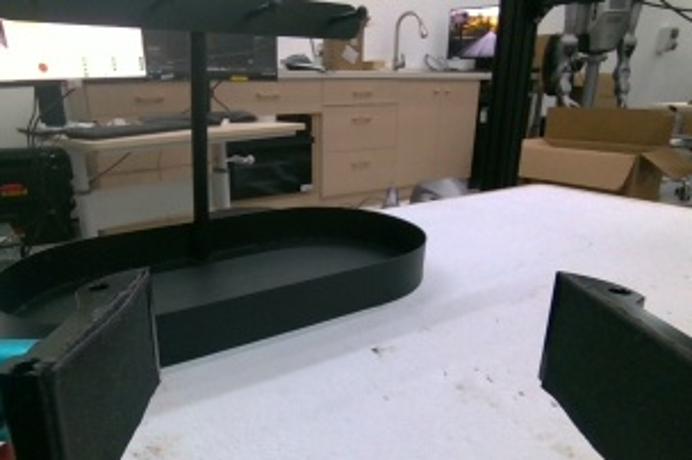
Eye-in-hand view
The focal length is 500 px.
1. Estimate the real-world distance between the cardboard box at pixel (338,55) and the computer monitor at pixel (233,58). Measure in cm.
around 138.7 centimeters
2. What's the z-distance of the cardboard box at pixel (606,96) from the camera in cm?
around 354.4 centimeters
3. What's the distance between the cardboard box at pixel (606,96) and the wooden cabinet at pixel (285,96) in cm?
around 241.4 centimeters
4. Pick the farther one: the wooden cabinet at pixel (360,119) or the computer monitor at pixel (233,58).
the wooden cabinet
